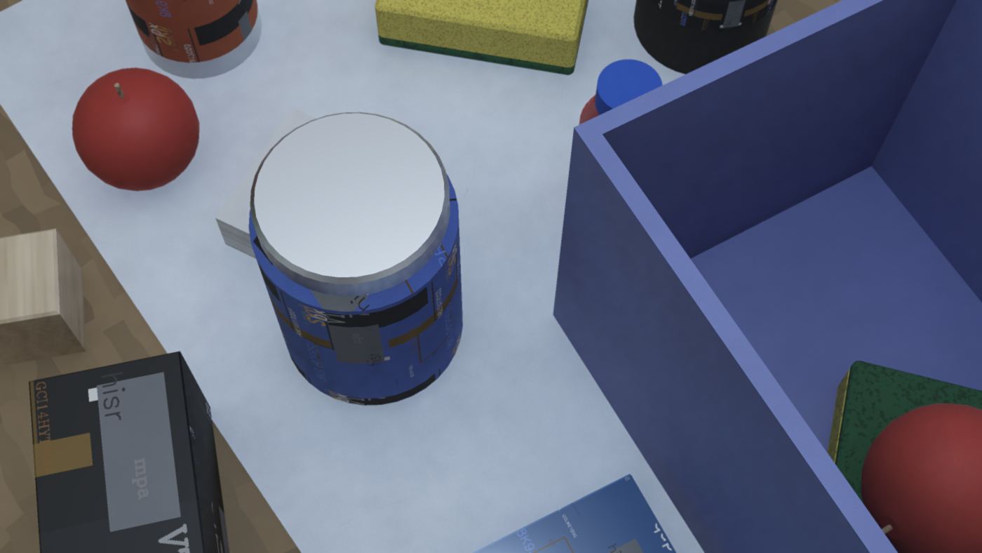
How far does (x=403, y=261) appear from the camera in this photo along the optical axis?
0.505m

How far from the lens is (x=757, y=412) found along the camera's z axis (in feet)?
1.472

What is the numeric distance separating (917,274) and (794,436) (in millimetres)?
250

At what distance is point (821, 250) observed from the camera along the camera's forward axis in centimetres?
65.4

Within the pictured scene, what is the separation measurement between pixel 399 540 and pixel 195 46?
0.938 ft

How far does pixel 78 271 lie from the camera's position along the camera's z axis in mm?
643

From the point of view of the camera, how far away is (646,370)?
54.2 cm

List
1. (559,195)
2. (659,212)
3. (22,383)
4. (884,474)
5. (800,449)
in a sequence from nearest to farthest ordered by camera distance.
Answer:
1. (800,449)
2. (884,474)
3. (659,212)
4. (22,383)
5. (559,195)

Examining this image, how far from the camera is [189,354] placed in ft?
2.065

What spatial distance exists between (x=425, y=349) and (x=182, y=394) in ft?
0.357

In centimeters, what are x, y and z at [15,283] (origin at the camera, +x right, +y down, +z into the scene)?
(-22.4, 0.3, 59.6)

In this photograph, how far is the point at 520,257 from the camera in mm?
654

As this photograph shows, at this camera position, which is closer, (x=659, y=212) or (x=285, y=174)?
(x=285, y=174)

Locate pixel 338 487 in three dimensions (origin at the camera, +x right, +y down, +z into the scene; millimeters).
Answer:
(-72, 100, 599)

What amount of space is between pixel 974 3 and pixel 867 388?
17.7cm

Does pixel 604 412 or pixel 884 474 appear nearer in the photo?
pixel 884 474

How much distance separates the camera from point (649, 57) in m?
0.712
